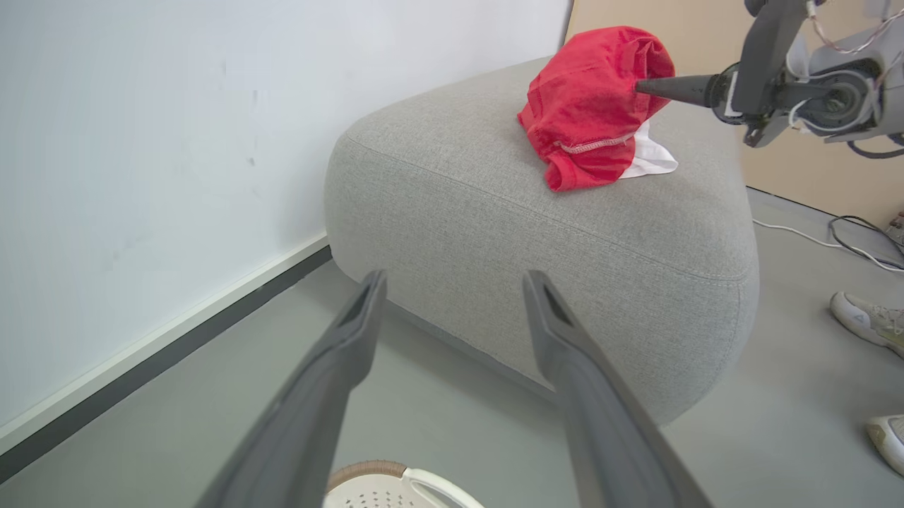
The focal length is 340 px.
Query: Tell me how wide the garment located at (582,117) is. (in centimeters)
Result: about 11.9 centimeters
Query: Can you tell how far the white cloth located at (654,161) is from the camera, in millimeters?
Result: about 387 millimeters
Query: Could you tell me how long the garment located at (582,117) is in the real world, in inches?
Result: about 7.0 inches
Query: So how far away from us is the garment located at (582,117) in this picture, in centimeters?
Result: about 34.5 centimeters
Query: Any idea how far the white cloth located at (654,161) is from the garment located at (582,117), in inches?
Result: about 4.4 inches
